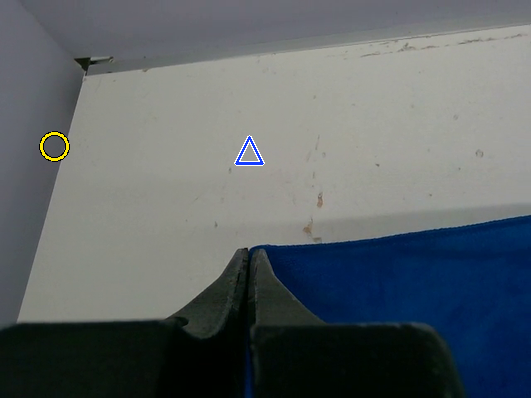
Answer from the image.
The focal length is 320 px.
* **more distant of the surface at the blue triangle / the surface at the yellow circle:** the surface at the yellow circle
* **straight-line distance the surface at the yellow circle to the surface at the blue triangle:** 26.6 cm
